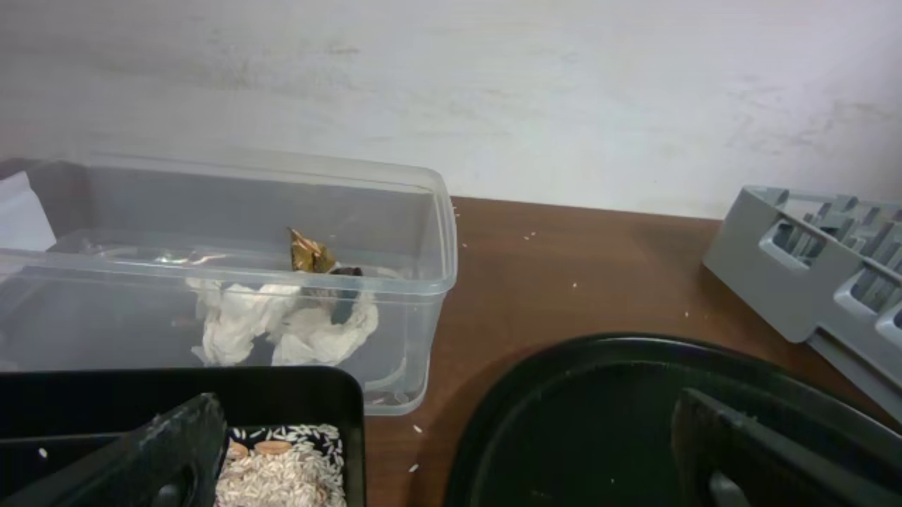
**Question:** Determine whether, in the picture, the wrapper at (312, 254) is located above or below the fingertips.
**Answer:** above

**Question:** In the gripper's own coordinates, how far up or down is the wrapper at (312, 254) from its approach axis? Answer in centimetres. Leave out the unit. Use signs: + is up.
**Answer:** -10.1

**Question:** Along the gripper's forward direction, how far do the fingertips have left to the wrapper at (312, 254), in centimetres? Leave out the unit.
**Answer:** 28.5

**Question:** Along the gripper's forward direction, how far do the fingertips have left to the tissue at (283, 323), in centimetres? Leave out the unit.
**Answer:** 14.8

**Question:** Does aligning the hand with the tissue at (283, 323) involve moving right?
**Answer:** nope

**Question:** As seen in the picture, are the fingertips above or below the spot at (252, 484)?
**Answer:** above

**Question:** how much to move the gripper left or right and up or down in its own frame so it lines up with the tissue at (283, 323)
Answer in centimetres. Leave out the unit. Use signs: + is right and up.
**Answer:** (-9.6, -7.9)

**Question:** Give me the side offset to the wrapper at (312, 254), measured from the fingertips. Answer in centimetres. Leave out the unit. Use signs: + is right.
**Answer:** -12.1

